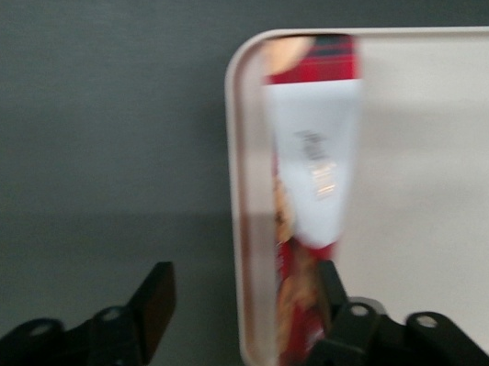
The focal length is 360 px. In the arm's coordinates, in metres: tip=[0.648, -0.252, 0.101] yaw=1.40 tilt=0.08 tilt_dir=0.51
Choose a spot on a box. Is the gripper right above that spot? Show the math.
Box: at (311, 180)
Where the gripper would land: (243, 197)
Gap right in the image ≈ 0.043 m
Gap up in the image ≈ 0.024 m
Image right, in the arm's axes = (cos(yaw), sin(yaw)) = (cos(1.40), sin(1.40)) = (0.170, 0.985)
Image up, in the arm's axes = (-sin(yaw), cos(yaw)) = (-0.985, 0.170)
Move = gap right × image right + gap up × image up = 0.043 × (0.170, 0.985) + 0.024 × (-0.985, 0.170) = (-0.016, 0.046) m
Target = tip + move = (0.648, -0.252) + (-0.016, 0.046) = (0.632, -0.206) m
Distance to move = √((-0.016)² + 0.046²) = 0.049 m
Lined up (within 0.02 m)? 0.049 ≥ 0.02, so no
